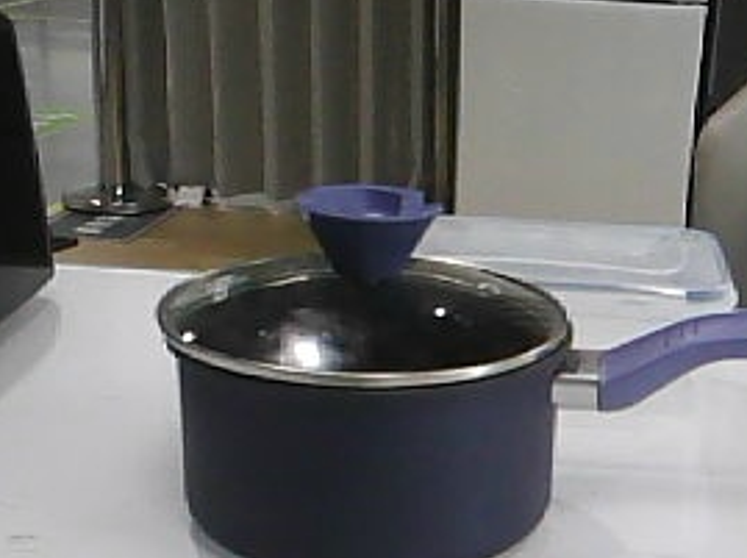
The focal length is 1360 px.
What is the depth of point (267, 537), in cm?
54.6
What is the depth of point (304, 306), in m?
0.597
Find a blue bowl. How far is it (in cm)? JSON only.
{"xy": [370, 226], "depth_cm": 55.3}
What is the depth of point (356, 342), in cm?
58.1
